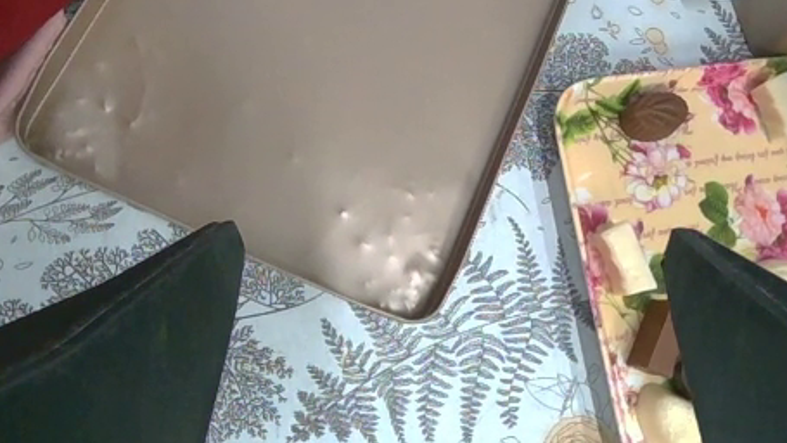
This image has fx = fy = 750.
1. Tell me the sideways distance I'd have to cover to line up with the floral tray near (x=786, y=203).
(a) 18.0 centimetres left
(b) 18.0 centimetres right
(b)
